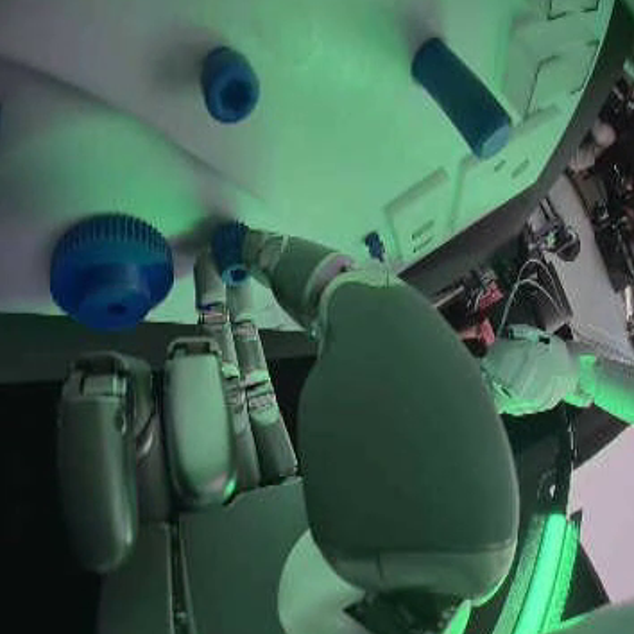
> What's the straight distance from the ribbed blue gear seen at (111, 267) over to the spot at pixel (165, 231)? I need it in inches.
Approximately 1.1 in
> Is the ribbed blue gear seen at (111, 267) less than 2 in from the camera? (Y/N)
N
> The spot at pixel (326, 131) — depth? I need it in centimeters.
Approximately 8.7 cm
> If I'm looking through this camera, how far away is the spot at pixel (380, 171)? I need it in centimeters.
Approximately 12.7 cm
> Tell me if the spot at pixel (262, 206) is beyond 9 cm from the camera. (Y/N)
Y
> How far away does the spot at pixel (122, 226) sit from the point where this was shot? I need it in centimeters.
Approximately 7.8 cm
